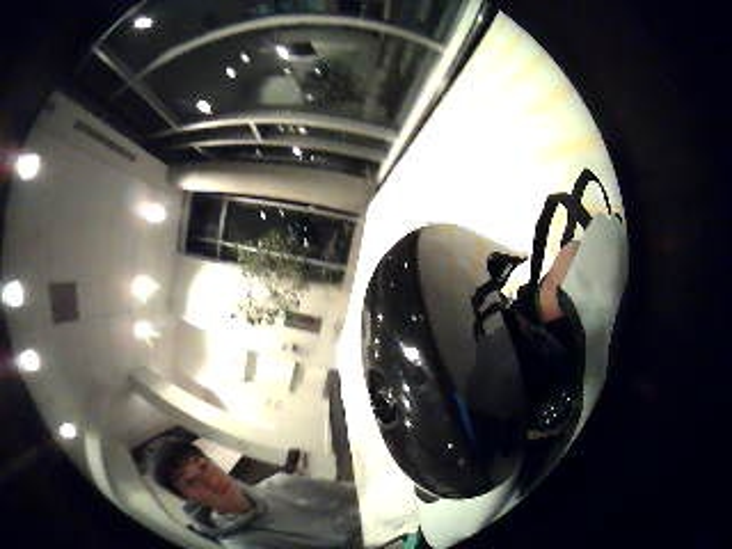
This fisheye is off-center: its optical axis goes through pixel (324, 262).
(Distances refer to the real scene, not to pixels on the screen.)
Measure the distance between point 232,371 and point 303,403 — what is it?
1570mm

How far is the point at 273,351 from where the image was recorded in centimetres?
301.6

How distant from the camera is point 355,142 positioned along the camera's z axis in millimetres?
2101

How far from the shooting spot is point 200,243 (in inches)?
132.03

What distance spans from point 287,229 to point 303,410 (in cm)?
369.9

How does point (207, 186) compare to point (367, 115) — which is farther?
point (207, 186)

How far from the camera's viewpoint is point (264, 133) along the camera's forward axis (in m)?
2.02

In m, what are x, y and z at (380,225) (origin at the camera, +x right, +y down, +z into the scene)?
(0.240, -0.158, 0.729)

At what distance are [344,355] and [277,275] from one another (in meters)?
1.72

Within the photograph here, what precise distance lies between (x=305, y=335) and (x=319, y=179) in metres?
2.60

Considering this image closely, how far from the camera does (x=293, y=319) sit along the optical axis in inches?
120.03

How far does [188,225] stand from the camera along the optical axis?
326.5 centimetres

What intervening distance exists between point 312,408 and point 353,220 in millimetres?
3886

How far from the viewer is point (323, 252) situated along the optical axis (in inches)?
138.89

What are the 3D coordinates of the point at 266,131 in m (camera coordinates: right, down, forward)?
(-0.806, -1.817, 2.025)

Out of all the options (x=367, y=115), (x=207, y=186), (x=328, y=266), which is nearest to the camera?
(x=367, y=115)

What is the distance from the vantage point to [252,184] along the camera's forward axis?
7.919 feet

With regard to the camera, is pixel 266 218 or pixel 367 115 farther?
pixel 266 218

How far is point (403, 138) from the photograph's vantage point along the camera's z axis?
5.570ft

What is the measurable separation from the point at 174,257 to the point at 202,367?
247.5 cm

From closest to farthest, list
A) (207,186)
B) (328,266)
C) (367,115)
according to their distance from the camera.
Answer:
(367,115)
(207,186)
(328,266)

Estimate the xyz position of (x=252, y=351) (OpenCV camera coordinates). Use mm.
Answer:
(-1374, 1707, 3016)

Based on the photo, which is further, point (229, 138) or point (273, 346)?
point (273, 346)
